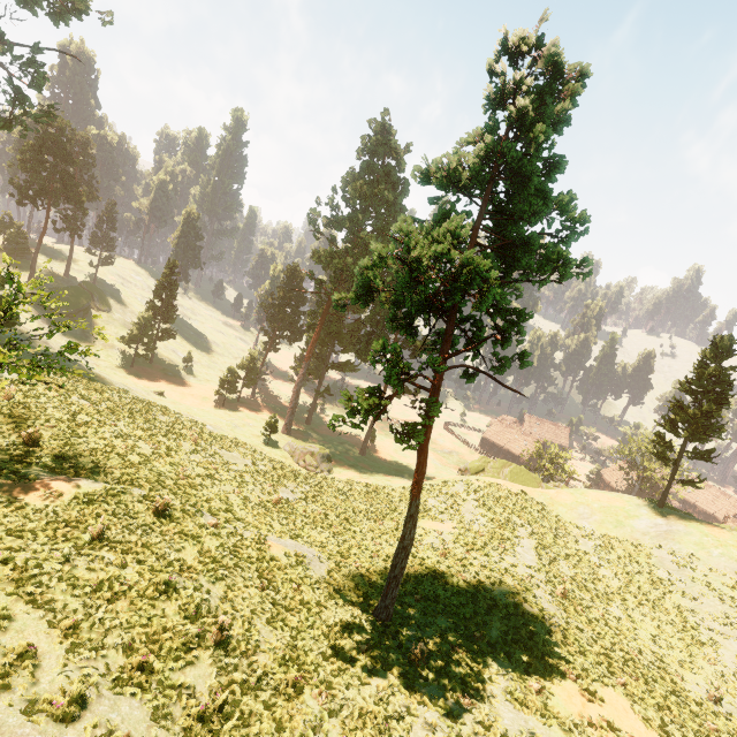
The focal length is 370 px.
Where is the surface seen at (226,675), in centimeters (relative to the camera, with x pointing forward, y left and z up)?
(1012, 390, -843)

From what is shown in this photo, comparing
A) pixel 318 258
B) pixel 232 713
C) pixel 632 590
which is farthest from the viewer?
pixel 318 258

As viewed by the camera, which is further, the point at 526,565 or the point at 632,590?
the point at 632,590

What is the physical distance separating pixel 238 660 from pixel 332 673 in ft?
10.5

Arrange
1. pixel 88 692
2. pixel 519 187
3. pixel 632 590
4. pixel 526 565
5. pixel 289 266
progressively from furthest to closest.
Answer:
pixel 289 266 > pixel 632 590 > pixel 526 565 > pixel 519 187 > pixel 88 692

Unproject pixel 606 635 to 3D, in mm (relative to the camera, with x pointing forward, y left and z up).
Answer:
(18875, -12180, -13655)

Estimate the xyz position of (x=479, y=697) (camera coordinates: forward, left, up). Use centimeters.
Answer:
(1234, -372, -1101)

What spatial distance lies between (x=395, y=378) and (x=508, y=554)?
19.8m

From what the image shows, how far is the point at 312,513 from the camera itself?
26.6 metres

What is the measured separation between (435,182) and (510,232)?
380 centimetres

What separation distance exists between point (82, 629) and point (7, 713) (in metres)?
2.59

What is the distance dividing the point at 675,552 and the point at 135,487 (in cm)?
3771

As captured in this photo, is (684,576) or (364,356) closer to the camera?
(684,576)

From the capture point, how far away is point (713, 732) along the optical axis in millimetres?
14641

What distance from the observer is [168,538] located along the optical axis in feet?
45.4

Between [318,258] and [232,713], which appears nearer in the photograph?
[232,713]

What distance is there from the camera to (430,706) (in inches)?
455

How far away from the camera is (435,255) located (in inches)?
432

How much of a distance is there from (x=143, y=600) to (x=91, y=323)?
6150 cm

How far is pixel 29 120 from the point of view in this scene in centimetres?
7081

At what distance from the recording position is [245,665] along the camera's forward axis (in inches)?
426

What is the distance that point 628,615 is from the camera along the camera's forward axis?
2270cm

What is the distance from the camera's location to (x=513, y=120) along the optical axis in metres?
13.0
